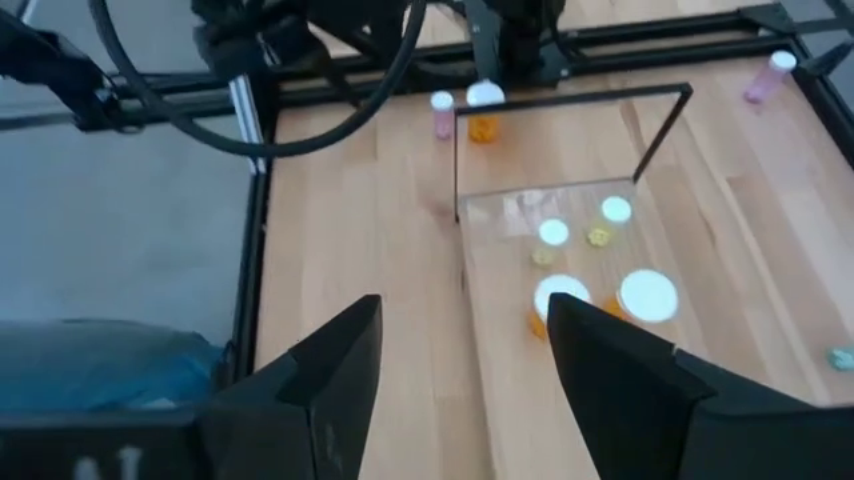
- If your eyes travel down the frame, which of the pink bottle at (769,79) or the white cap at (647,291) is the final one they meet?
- the white cap
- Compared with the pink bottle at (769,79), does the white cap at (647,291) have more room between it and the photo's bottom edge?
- no
